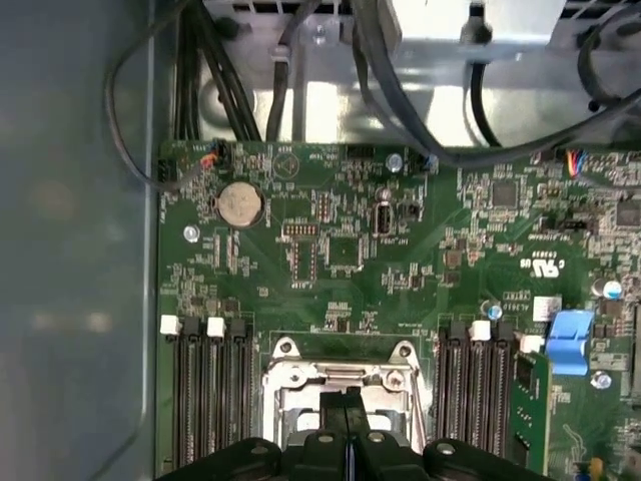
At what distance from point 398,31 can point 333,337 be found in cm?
13.1

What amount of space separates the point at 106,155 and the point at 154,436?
133 millimetres

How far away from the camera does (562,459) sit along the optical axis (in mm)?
186

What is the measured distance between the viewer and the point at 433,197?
0.185 metres

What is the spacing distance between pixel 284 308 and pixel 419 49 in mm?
123

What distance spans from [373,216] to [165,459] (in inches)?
6.01

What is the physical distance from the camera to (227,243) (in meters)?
0.188

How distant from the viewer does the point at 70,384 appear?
131 millimetres

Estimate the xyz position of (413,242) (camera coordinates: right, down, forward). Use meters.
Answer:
(0.044, -0.001, 0.186)

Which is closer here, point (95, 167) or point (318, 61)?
point (95, 167)

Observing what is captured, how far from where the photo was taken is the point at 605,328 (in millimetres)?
183

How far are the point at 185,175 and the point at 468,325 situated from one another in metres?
0.145

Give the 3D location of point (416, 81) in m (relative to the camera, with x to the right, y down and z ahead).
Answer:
(0.049, -0.081, 0.198)

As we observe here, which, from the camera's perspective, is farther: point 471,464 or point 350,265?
point 350,265

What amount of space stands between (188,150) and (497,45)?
0.450 feet

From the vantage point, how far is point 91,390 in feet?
0.471

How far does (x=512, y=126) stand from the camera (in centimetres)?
19.6

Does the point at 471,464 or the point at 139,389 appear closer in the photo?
the point at 471,464

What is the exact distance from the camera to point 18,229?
108 millimetres

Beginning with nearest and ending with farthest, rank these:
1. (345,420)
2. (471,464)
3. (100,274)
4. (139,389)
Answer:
(471,464) → (345,420) → (100,274) → (139,389)

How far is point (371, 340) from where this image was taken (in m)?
0.187

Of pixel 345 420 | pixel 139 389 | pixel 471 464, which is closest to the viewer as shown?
pixel 471 464

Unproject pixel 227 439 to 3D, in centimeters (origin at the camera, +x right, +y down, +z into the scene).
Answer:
(-4.3, 9.3, 18.8)
